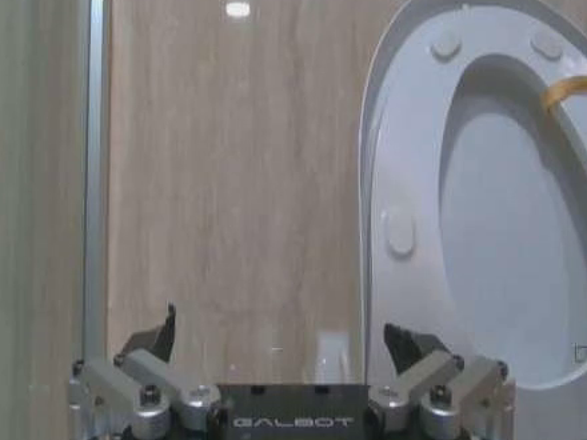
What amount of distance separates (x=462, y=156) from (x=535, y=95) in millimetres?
113

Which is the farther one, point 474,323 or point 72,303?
point 72,303

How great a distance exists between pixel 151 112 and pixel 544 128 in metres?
0.638

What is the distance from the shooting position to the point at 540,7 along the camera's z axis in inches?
23.81

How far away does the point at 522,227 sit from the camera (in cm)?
56.6

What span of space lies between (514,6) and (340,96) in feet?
1.053

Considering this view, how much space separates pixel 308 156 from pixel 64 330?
48.0 cm

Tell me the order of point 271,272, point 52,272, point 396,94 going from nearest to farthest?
point 396,94 → point 52,272 → point 271,272

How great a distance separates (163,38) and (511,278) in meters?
0.657

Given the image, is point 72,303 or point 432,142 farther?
point 72,303

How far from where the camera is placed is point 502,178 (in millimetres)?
573

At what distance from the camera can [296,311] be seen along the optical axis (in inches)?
32.21

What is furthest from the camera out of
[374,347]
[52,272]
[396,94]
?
[52,272]

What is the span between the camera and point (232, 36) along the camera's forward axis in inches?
32.38

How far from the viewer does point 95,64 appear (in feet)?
2.411

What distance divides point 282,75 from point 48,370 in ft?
1.804

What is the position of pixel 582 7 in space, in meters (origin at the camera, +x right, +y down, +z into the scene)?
(0.573, -0.318, 0.885)

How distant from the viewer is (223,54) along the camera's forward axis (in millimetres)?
819

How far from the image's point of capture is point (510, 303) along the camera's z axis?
1.810 ft

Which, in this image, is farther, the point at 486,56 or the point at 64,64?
the point at 64,64

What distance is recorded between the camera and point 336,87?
2.767 ft

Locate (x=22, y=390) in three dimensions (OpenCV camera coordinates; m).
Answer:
(-0.357, 0.168, 0.548)

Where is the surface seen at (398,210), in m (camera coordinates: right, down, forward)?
(0.114, -0.009, 0.490)
